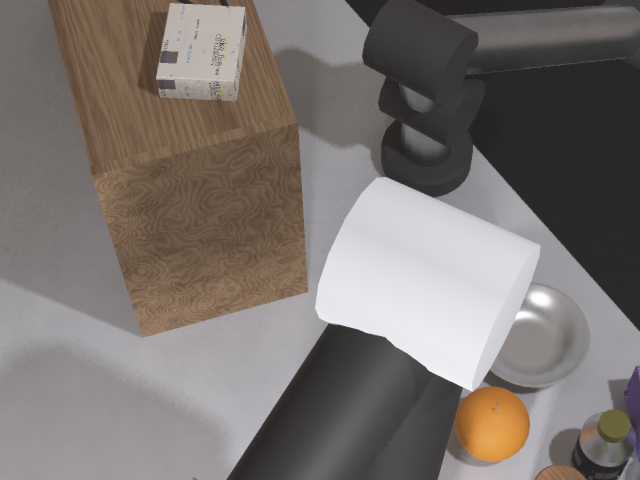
The image puts the bowl @ <544, 340> at a depth of 1.4 m.
Looking through the camera, the surface at <539, 477> is about 1.2 m away.
Looking through the camera, the bottle @ <604, 446> is about 1.3 m away.
As the crow flies, the box @ <202, 52> to the surface at <539, 477> is 0.5 m.
Of the box @ <202, 52> and the surface at <413, 152>, the more remote from the camera is the surface at <413, 152>.
In this image, the depth of the surface at <252, 118> is roughly 1.2 m.
When the surface at <134, 275> and the surface at <84, 218> are compared by camera distance, the farther is the surface at <84, 218>.
